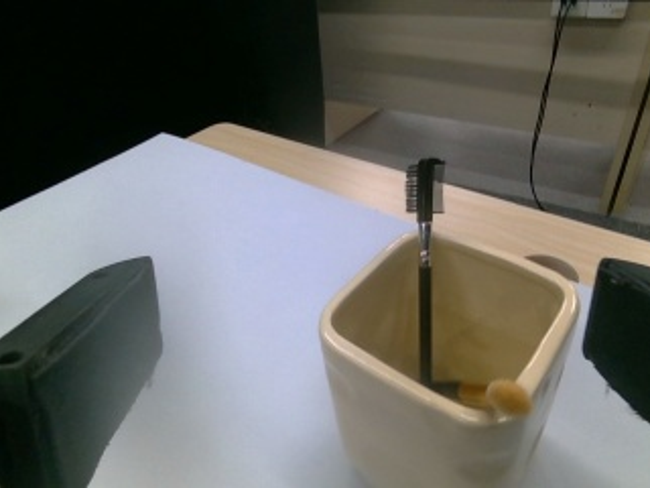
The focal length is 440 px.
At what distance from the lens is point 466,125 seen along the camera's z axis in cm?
158.4

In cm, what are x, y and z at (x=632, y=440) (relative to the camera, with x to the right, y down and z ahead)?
(16.1, 10.2, 22.6)

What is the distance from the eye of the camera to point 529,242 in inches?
15.12

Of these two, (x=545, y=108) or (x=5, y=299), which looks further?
(x=545, y=108)

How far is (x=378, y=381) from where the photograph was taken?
152mm

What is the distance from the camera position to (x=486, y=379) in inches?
8.96

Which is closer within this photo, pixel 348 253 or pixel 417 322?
pixel 417 322

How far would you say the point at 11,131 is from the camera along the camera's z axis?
813 millimetres

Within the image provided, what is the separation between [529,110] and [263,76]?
80.7 centimetres

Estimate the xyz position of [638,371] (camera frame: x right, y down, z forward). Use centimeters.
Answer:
(5.5, 2.2, 7.6)

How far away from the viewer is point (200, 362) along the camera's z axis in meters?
0.307

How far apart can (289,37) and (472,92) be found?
0.612 metres

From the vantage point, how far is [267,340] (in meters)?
0.313

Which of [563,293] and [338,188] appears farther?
[338,188]

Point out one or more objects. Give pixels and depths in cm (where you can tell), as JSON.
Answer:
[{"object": "small wooden stick", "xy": [500, 393], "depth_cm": 11.7}, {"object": "thin black brush", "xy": [425, 265], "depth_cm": 20.3}, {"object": "cream square cup", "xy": [449, 375]}]

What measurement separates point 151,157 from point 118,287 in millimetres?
561

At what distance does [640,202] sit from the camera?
132.3 cm

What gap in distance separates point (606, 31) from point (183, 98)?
1.074 meters
